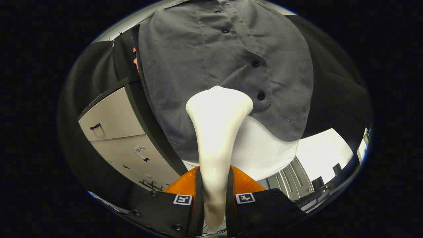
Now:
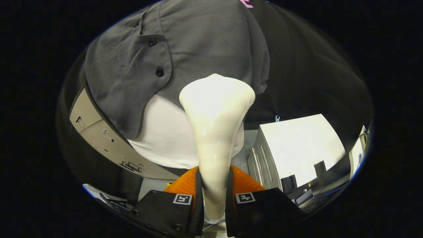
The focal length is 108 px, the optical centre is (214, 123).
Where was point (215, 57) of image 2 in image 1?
[295, 89]
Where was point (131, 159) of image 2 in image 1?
[158, 179]
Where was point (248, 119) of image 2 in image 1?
hidden
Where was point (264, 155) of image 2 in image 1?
[292, 168]
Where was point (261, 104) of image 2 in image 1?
hidden
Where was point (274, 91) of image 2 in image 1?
hidden
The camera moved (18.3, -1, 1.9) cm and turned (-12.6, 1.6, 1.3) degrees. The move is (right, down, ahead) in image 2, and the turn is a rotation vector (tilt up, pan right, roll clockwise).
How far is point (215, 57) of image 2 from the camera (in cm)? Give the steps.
In image 1: (295, 89)
Lens distortion: too large to triangulate
Depth by eye ~ 15.1 cm
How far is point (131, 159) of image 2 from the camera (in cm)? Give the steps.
In image 1: (158, 179)
Lens distortion: too large to triangulate
Depth by eye ~ 45.9 cm
